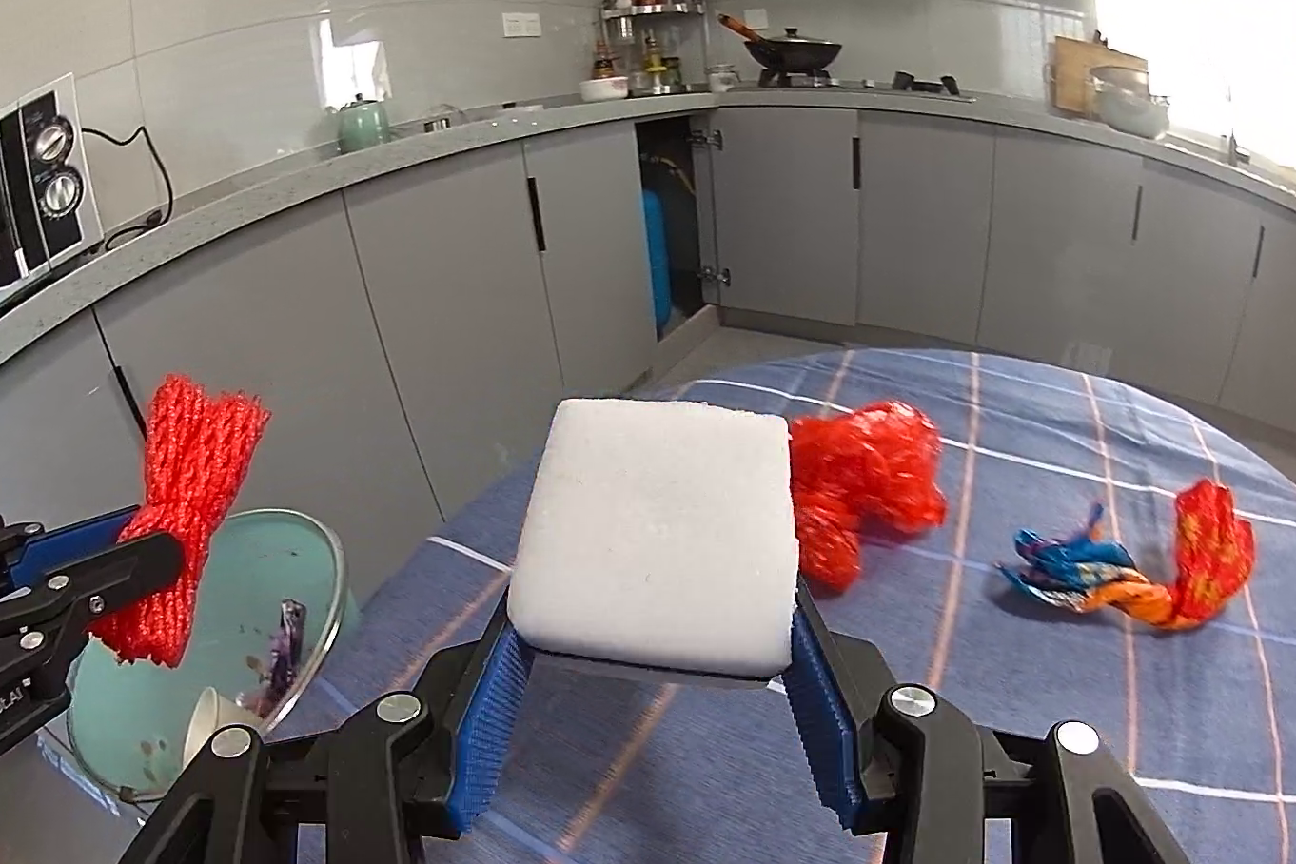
The estimated distance from the paper cup near [213, 710] to the white foam block near [657, 551] is 357 millimetres.
Of the paper cup and the white foam block, the one sitting further away is the paper cup.
The span of the white foam block from edge to edge is 54 millimetres.
